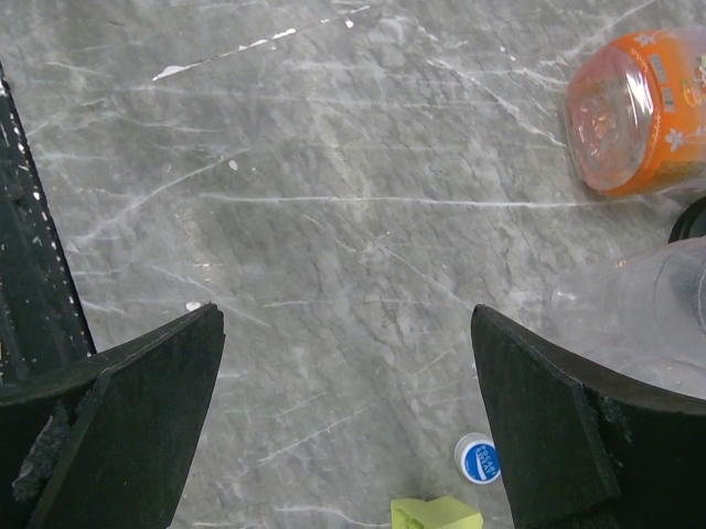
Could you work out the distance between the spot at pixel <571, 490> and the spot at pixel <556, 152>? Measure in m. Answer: Roughly 0.305 m.
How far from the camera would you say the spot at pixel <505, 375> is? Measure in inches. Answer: Somewhere near 4.4 in.
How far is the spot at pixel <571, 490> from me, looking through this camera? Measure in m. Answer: It's 0.075 m away.
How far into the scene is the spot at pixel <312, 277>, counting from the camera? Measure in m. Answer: Depth: 0.311 m.
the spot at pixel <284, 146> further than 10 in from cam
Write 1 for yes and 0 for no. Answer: 1
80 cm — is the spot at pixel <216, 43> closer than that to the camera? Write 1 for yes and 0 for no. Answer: 1
